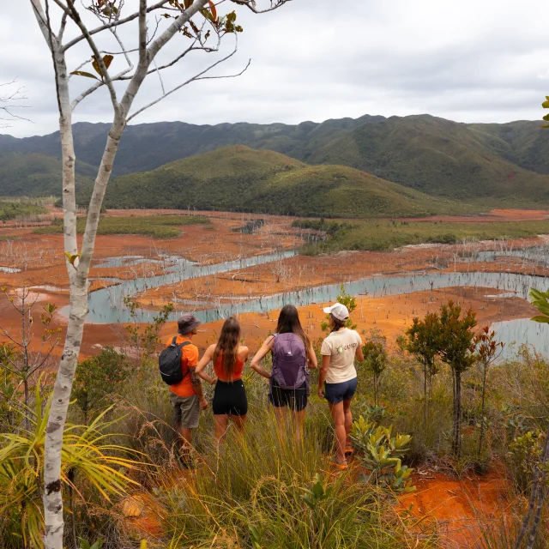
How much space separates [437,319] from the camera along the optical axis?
416 centimetres

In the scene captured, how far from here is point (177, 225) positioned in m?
55.9

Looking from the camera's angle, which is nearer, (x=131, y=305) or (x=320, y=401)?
(x=320, y=401)

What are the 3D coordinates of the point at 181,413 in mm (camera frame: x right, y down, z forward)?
(-942, 1411, 4195)

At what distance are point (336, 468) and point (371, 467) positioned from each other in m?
0.54

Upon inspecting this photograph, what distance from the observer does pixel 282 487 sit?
2.53m

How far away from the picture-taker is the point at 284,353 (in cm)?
377

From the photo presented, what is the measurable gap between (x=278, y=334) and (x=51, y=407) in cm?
222

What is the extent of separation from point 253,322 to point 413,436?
16.4 metres

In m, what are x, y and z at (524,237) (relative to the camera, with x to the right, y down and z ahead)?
(26.58, -3.97, 44.06)

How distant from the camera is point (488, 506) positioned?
10.5ft

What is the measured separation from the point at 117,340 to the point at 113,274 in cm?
1372

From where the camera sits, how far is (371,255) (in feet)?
123

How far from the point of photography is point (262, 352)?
12.5 ft

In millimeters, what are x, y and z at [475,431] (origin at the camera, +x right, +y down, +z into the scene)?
(2005, 1561, 4133)

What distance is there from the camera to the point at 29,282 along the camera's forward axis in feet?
90.6

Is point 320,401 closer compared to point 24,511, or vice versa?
point 24,511

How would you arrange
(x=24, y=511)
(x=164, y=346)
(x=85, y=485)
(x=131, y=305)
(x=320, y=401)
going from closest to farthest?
1. (x=24, y=511)
2. (x=85, y=485)
3. (x=320, y=401)
4. (x=131, y=305)
5. (x=164, y=346)

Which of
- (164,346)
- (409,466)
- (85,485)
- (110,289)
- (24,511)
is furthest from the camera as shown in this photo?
(110,289)

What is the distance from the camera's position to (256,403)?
499 centimetres

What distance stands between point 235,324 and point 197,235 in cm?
4642

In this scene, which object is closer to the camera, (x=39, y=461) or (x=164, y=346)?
(x=39, y=461)

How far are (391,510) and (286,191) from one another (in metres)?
69.4
